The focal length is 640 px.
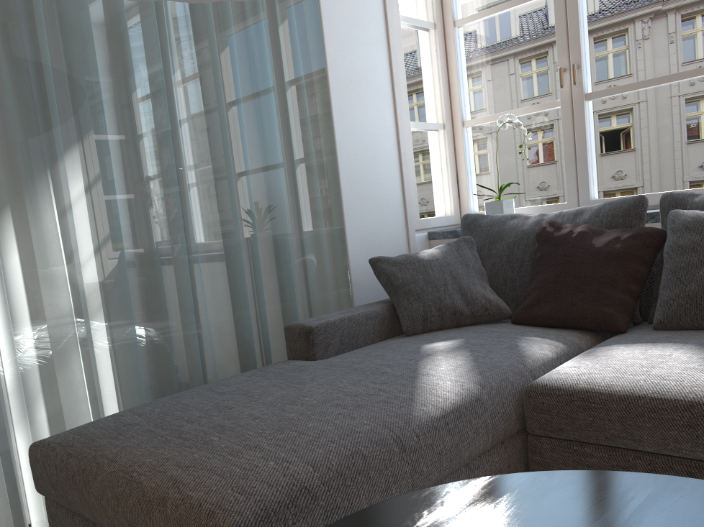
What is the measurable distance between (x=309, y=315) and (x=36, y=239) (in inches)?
45.8

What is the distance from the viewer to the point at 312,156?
111 inches

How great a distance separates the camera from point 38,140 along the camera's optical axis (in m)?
1.99

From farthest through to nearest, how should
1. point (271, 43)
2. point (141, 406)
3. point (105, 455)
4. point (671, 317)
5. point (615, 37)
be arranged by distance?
point (615, 37) → point (271, 43) → point (671, 317) → point (141, 406) → point (105, 455)

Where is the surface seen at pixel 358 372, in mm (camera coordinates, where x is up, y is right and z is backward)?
(-338, 19, -1947)

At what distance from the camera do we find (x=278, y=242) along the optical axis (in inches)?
105

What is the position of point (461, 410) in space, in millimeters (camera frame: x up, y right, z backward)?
(-378, 281, -1609)

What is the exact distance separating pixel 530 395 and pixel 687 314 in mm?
672

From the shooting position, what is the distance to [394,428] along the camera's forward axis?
1457 millimetres

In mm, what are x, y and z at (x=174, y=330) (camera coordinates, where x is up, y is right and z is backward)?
(-243, -643, -2294)

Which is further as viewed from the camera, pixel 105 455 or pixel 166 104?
pixel 166 104

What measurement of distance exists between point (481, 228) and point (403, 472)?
5.35ft

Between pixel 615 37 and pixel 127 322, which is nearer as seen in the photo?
pixel 127 322

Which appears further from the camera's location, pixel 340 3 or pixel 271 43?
pixel 340 3

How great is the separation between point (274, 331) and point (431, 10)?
20386 millimetres

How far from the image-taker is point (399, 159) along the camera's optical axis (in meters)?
3.26

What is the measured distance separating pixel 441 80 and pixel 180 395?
2367 mm

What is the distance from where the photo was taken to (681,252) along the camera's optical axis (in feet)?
6.92

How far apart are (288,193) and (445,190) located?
19.6 metres

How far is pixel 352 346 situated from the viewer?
7.98 feet

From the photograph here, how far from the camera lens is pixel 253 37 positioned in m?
2.62

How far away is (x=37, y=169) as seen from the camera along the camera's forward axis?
6.50 feet

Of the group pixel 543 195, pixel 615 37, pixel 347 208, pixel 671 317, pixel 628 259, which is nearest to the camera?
pixel 671 317
